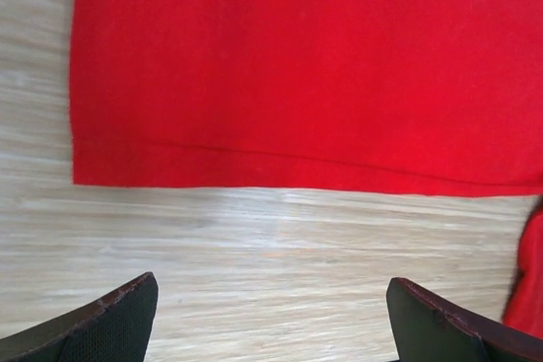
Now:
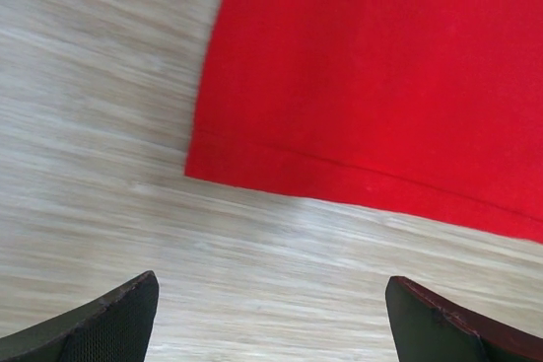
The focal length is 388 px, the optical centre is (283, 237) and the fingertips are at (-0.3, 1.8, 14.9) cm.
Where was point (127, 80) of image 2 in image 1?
out of view
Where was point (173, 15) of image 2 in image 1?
[27, 29]
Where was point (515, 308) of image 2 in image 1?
[420, 258]
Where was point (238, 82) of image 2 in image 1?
[109, 86]
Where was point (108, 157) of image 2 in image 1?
out of view
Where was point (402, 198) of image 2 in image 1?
[294, 174]
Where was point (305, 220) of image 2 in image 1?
[206, 209]
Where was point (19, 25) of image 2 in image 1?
out of view
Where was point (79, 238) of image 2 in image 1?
out of view
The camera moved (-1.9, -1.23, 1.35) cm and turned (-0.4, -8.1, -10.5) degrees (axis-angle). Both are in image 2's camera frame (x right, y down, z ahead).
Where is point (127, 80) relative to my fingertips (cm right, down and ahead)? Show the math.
In image 1: out of view, so can't triangulate
Depth ≈ 15.0 cm
Right of the camera = (x − centre x) × depth / focal length = (127 − 283) × 15.0 / 388 = -6.0 cm
Down from the camera = (y − centre y) × depth / focal length = (80 − 237) × 15.0 / 388 = -6.1 cm
Offset = (right, down, depth) − fingertips = (-6.0, -6.1, 15.0) − (-0.3, 1.8, 14.9) = (-5.7, -7.9, 0.1) cm
Would the fingertips close on that exact spot? no
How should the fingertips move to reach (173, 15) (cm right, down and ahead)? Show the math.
In image 1: (27, 29)
Lens distortion: small
With the camera's turn undone = (27, 29) rotated by (0.4, 8.1, 10.5) degrees = (137, 5)
Shift in x = 137 − 173 = -36 px
Pixels from centre = 137 − 283 = -146 px
Depth = (focal length × move right − pixels from centre × move ahead) / shift = (388 × (-1.9) − (-146) × 1.35) / (-36) = (-737.2 − (-197.1)) / (-36) = -540.1 / (-36) = 15.0 cm
Right of the camera = (x − centre x) × depth / focal length = (173 − 283) × 15.0 / 388 = -4.3 cm
Down from the camera = (y − centre y) × depth / focal length = (15 − 237) × 15.0 / 388 = -8.6 cm
Offset = (right, down, depth) − fingertips = (-4.3, -8.6, 15.0) − (-0.3, 1.8, 14.9) = (-4.0, -10.4, 0.1) cm
Would the fingertips close on that exact spot? no
